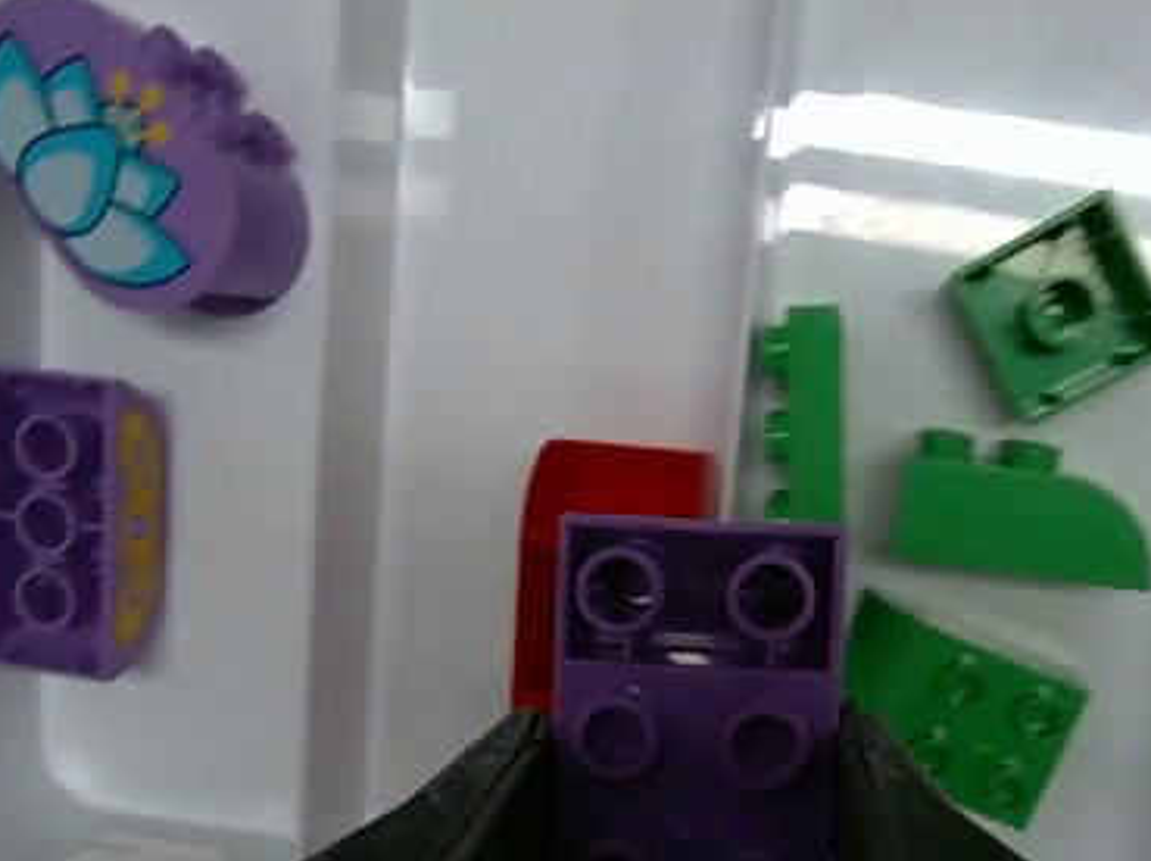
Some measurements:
teleop here, will the small green brick at column 1065, row 310 fit between the pads at 5 cm open? Return a boolean.

true

Distance of the small green brick at column 1065, row 310 from the lens? Use cm.

22.7

